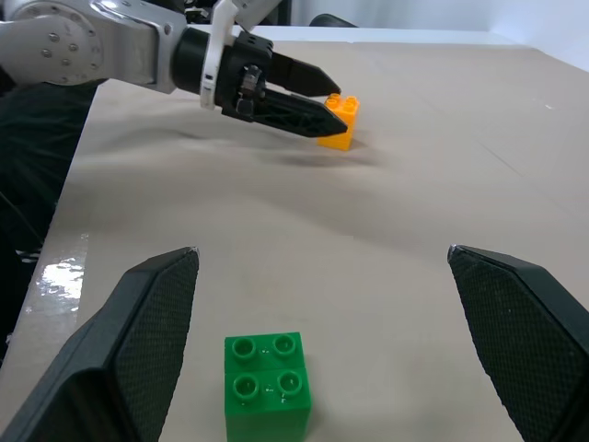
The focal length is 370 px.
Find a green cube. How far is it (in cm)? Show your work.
Pixel: (267, 386)
Edges: (225, 386), (309, 386)
Size in the image = 309 − 225 = 84 px
True size ≈ 3.2 cm
Distance from the camera = focal length × true size ÷ size in the image = 370 × 3.2 ÷ 84 = 14.1 cm
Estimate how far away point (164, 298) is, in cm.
7.6
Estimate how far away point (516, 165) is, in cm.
34.2
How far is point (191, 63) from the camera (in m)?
0.269
